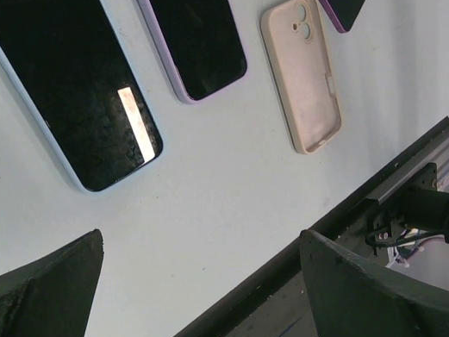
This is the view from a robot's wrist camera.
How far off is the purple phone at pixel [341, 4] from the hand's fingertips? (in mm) 346 mm
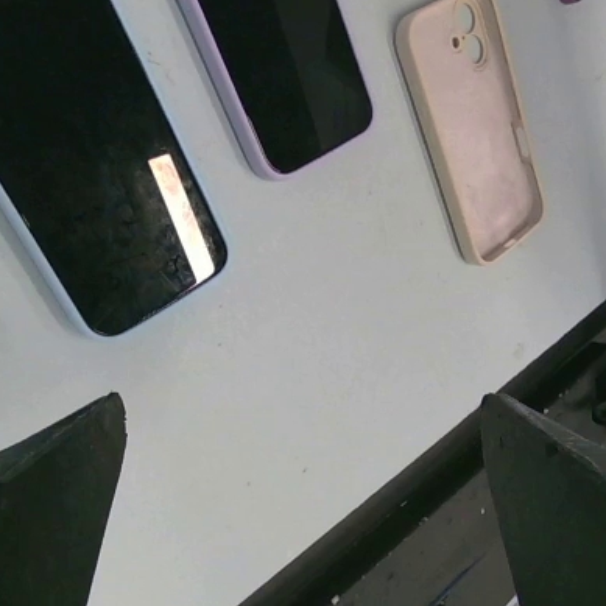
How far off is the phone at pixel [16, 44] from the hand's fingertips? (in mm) 169 mm
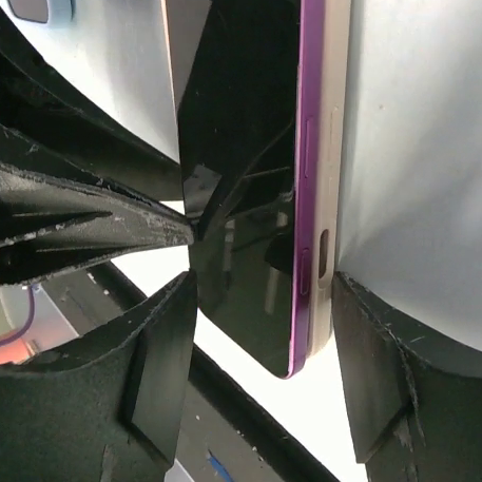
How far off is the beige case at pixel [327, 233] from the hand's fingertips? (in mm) 30 mm
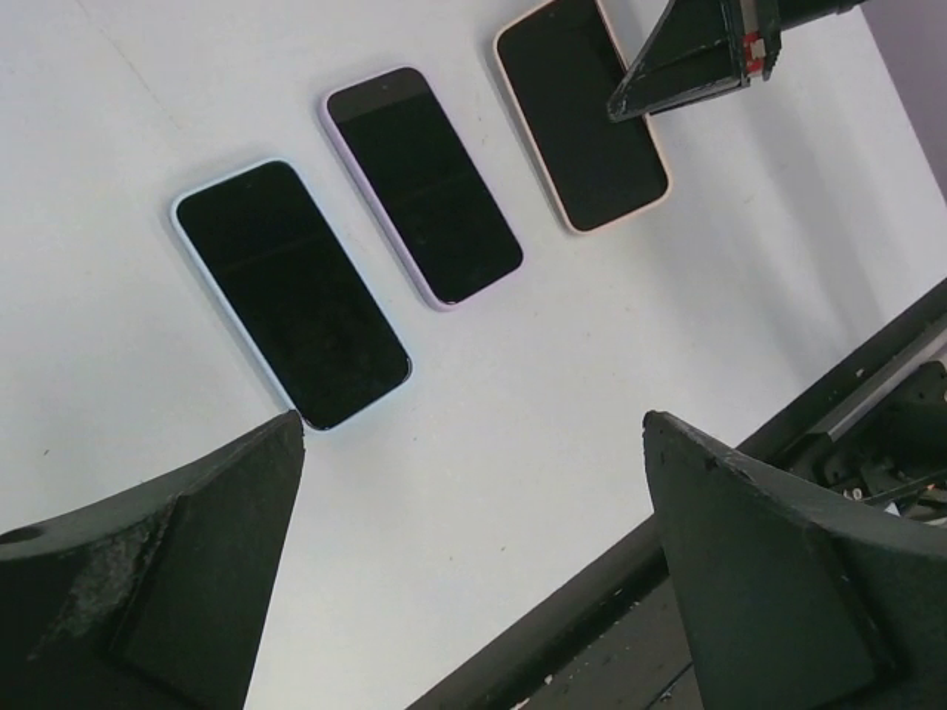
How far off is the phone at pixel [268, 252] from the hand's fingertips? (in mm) 215 mm
